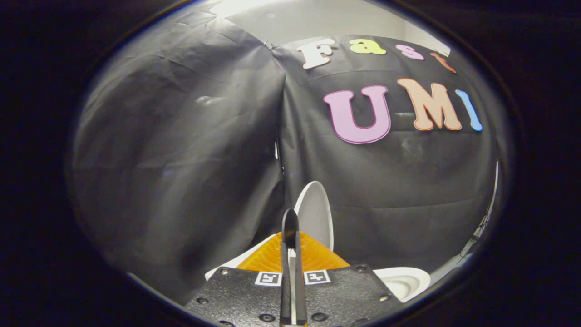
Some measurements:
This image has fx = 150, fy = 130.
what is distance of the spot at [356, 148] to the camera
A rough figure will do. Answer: 55 cm
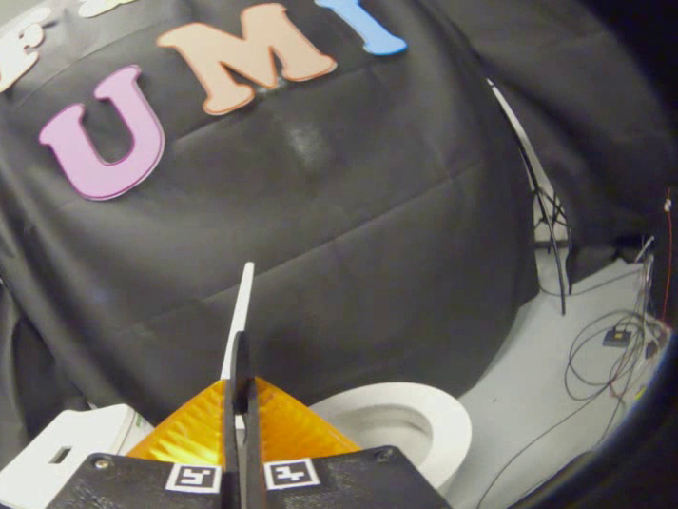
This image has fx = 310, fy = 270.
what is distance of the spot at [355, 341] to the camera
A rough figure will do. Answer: 63 cm
